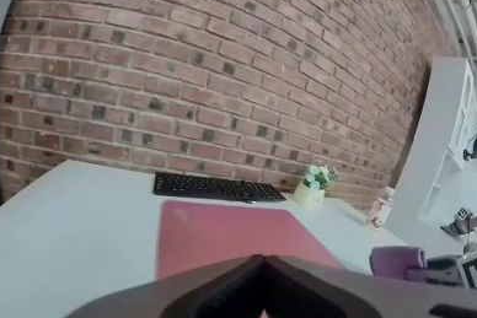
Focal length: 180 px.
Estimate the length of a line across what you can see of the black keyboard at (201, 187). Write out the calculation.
Actual size ≈ 43.1 cm
Edge pixels: (154, 183), (282, 195)
Apparent size = √((282 − 154)² + (195 − 183)²) = 129 px
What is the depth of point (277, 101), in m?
0.68
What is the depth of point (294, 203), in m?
0.72
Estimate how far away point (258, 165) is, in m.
0.74
